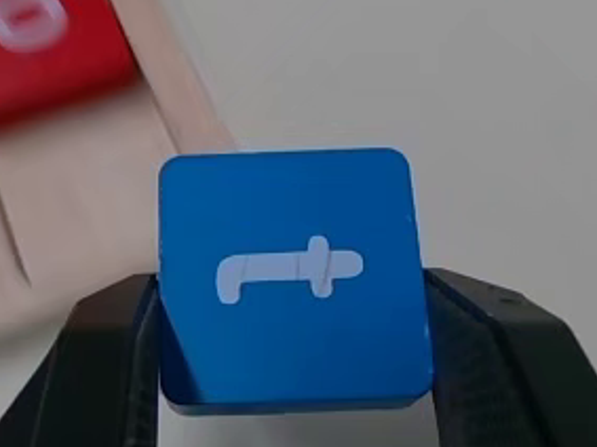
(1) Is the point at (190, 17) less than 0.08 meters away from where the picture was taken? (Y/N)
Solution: N
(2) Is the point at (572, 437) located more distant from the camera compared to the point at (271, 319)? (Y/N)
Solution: N
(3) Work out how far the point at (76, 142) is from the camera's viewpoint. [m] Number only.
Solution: 0.150
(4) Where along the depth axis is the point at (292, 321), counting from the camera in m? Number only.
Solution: 0.094
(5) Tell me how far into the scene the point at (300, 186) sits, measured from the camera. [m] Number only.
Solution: 0.101
